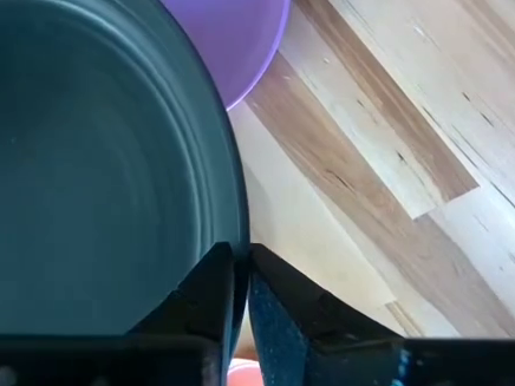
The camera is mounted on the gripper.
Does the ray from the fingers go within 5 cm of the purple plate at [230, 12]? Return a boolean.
False
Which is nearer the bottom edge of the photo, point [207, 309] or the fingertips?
Point [207, 309]
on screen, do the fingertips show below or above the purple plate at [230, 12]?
Below
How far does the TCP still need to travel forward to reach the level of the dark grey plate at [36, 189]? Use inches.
1.8 in
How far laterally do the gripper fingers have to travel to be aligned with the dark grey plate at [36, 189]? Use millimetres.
Left 79 mm
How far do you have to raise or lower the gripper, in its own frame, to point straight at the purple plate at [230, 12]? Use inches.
Up 3.4 in
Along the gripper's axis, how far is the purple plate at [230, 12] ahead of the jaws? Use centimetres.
20.9 cm
